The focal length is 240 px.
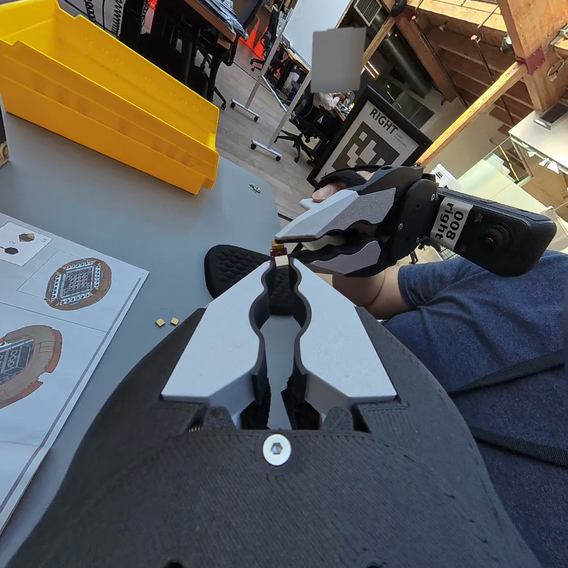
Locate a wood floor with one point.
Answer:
(243,92)

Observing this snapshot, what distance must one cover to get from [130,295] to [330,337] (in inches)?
11.37

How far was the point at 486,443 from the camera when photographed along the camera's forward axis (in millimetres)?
250

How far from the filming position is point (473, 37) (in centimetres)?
451.2

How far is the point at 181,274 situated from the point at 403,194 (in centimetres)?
29.8

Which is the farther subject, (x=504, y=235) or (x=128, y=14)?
(x=128, y=14)

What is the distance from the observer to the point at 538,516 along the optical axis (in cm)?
20.5

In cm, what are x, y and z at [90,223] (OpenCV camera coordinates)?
(-25.2, -7.9, 31.1)

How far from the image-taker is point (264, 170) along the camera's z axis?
101.52 inches

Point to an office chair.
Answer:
(304,135)

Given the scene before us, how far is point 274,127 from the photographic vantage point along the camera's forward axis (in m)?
3.75

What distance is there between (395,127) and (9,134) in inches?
31.86

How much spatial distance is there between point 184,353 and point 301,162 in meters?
3.93

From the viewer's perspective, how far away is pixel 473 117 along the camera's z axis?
4.31 meters

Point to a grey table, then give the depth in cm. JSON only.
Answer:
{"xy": [128, 215], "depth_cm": 35.4}

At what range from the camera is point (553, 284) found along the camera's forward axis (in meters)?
0.28

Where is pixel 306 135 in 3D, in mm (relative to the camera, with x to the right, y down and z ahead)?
(303, -2011, 3230)

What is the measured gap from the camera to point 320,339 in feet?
0.27

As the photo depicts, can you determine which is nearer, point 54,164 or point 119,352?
point 119,352

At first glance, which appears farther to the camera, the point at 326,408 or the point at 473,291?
the point at 473,291
